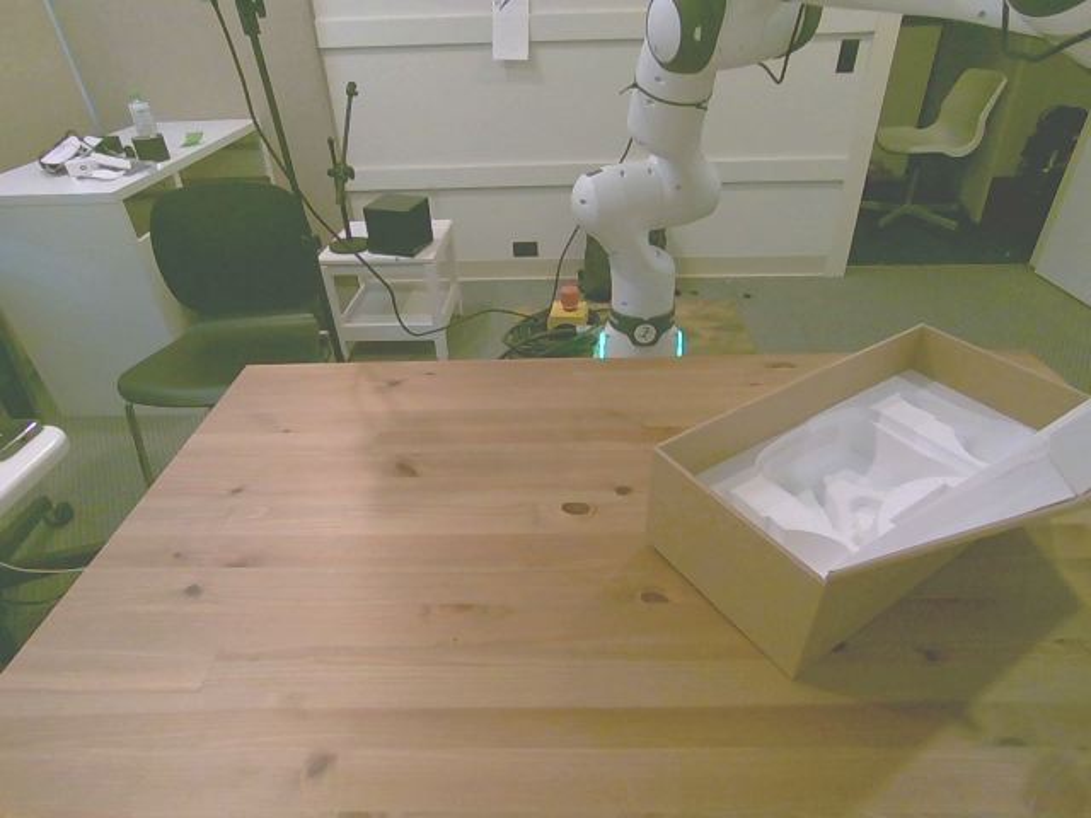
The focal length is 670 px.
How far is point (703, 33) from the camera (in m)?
0.73
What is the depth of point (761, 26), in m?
0.75
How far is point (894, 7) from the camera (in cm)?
62.9
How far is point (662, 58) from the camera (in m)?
0.79
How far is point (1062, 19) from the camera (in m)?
0.46
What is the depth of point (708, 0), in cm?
71.6
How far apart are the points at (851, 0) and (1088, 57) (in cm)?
21.0
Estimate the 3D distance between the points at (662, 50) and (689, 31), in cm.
4.6
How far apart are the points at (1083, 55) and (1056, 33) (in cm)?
5.2
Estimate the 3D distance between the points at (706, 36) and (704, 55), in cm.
2.2
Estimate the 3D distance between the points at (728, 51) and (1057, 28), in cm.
35.7
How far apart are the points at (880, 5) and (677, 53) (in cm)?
21.1
